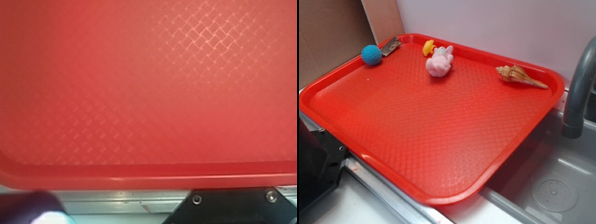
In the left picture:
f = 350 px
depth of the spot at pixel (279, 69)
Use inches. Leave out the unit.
11.3

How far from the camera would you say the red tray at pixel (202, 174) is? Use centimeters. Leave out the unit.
28.0

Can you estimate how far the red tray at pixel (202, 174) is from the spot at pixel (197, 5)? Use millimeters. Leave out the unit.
145

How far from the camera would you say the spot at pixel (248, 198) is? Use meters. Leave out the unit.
0.268

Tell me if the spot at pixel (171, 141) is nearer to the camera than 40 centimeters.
Yes

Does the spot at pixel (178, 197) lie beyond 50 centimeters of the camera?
No

